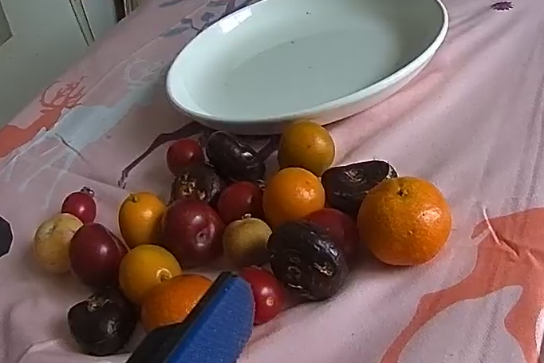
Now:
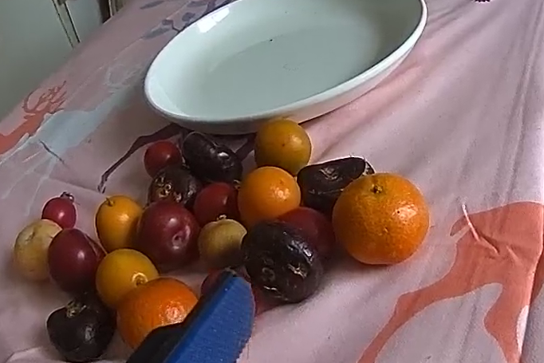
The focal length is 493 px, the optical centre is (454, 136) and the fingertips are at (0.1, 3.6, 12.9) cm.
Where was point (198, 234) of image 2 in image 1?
[222, 231]
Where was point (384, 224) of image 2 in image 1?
[410, 226]
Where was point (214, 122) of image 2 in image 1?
[237, 122]
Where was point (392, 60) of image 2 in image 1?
[414, 66]
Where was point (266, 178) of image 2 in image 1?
[292, 179]
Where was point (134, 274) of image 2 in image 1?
[158, 270]
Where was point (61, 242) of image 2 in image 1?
[82, 237]
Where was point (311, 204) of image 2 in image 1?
[336, 205]
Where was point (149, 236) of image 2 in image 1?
[174, 233]
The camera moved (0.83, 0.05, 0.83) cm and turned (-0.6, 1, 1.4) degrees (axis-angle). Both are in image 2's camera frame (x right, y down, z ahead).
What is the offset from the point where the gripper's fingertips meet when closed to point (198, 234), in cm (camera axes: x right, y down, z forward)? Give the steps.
Same point in image 1: (222, 231)
Lens distortion: too large to triangulate
Depth ≈ 24.4 cm
Right of the camera ≈ -14.3 cm
Down from the camera ≈ 5.5 cm
Offset = (right, down, depth) - fingertips = (-14.3, 5.5, 24.4) - (0.1, 3.6, 12.9) = (-14.4, 1.9, 11.5) cm
Is that point where the fingertips would close? no
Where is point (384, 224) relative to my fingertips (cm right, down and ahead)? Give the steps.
Same point in image 1: (410, 226)
Lens distortion: small
With the camera's turn undone = (410, 226) rotated by (0.6, -1, -1.4) degrees = (404, 222)
Shift in x = 404 - 384 = 20 px
Pixels from centre = 404 - 454 = -50 px
Depth = (focal length × move right - pixels from centre × move ahead) / shift = (493 × 0.83 - (-50) × 0.83) / 20 = (409.19 - (-41.5)) / 20 = 450.69 / 20 = 22.5 cm
Right of the camera = (x - centre x) × depth / focal length = (384 - 454) × 22.5 / 493 = -3.2 cm
Down from the camera = (y - centre y) × depth / focal length = (224 - 136) × 22.5 / 493 = 4.0 cm
Offset = (right, down, depth) - fingertips = (-3.2, 4.0, 22.5) - (0.1, 3.6, 12.9) = (-3.3, 0.4, 9.6) cm
Is that point where the fingertips would close? no
